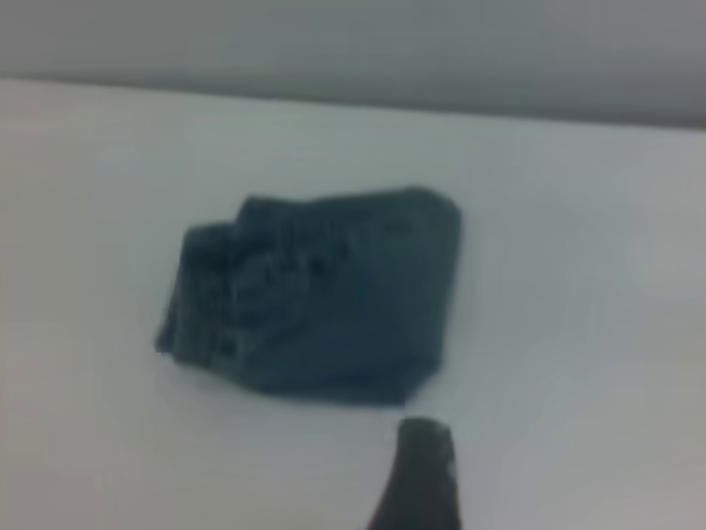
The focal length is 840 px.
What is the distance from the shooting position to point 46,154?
38.48 inches

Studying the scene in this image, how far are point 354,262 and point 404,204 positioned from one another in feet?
0.24

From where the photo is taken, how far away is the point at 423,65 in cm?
88.6

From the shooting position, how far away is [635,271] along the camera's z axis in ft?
2.31

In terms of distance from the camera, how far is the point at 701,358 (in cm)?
64.9

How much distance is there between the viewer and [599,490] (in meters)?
0.62

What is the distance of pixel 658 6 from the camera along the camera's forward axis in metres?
0.74

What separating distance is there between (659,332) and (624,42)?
286 mm

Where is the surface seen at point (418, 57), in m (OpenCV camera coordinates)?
(0.068, -0.216, 0.876)

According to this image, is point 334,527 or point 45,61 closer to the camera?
point 334,527

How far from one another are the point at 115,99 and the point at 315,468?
54.3 cm

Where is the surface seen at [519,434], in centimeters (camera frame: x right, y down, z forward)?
(12.8, 13.1, 65.4)

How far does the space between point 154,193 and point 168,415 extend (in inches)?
10.41

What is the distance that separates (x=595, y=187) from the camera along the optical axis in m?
0.76

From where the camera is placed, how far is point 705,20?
0.74 meters

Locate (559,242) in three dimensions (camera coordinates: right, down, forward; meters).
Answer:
(0.181, -0.020, 0.740)

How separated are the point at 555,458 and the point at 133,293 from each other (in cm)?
43.1

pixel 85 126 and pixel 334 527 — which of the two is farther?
pixel 85 126

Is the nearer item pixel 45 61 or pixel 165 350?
pixel 165 350

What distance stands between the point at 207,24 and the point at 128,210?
0.22m

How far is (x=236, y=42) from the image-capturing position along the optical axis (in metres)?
0.93
